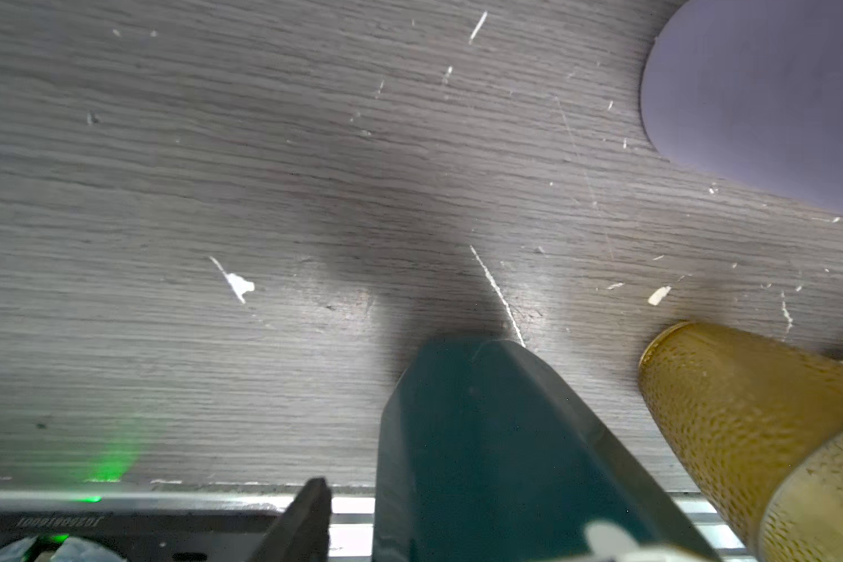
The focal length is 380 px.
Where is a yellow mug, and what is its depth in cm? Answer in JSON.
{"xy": [811, 449], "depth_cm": 11.2}
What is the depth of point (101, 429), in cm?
15.9
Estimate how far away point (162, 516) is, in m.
0.176
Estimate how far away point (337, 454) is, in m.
0.181
